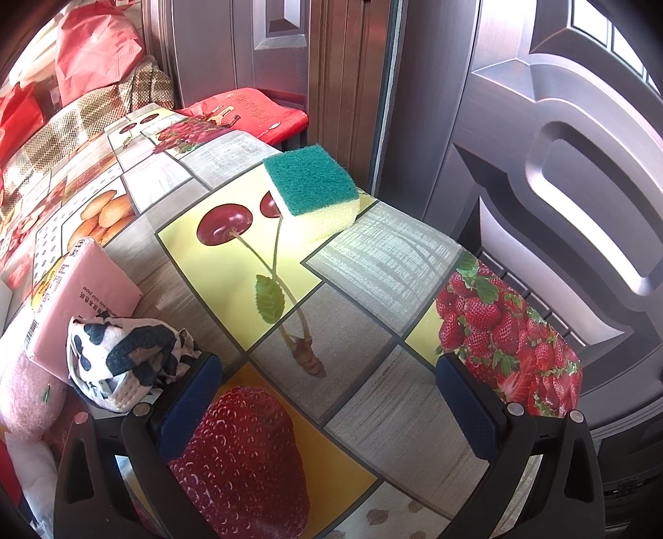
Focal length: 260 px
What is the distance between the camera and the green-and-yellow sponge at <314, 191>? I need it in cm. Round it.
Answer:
13 centimeters
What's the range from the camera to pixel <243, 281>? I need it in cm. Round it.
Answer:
13 centimeters
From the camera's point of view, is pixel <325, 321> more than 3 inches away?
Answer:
Yes
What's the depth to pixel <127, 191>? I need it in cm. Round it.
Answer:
19 centimeters
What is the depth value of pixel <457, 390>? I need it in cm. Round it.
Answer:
8 centimeters
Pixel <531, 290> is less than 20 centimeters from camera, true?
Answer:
No
